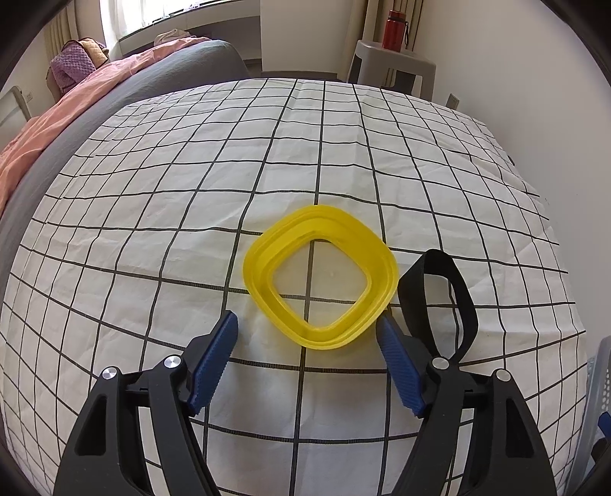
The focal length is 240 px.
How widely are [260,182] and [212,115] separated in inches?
6.37

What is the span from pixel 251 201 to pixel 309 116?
0.478ft

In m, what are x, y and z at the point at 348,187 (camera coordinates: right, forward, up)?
(0.032, 0.170, 0.055)

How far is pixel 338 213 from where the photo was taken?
0.14m

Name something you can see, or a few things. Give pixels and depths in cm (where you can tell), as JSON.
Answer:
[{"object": "yellow plastic rounded-square ring", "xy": [263, 266]}, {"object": "black grid", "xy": [152, 214], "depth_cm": 15.5}]

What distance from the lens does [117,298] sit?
0.394ft

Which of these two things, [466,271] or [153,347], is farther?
[466,271]

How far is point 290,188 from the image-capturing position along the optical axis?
16.8 cm

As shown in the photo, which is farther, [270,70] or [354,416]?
[270,70]

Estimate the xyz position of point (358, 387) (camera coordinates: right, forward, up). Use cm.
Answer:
(2.6, 10.6, -6.5)

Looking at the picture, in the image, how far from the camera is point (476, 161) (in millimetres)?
215

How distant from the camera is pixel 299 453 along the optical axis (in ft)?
0.29

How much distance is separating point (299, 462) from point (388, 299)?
0.322ft

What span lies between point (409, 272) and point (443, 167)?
152mm

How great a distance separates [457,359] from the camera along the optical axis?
0.11 meters

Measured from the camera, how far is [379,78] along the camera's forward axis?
616mm

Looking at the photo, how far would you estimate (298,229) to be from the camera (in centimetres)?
14.1

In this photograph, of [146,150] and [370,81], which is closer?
[146,150]
